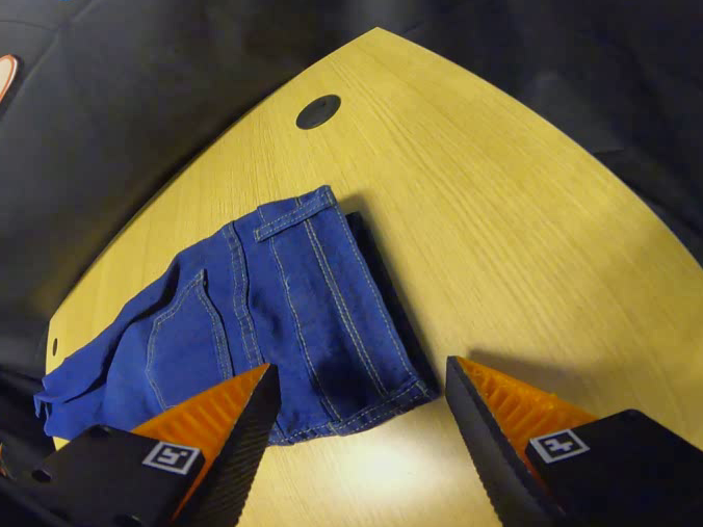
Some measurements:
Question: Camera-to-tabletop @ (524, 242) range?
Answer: 0.166 m

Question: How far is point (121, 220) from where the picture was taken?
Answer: 0.498 m

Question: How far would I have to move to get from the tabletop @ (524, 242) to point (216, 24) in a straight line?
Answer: 0.440 m

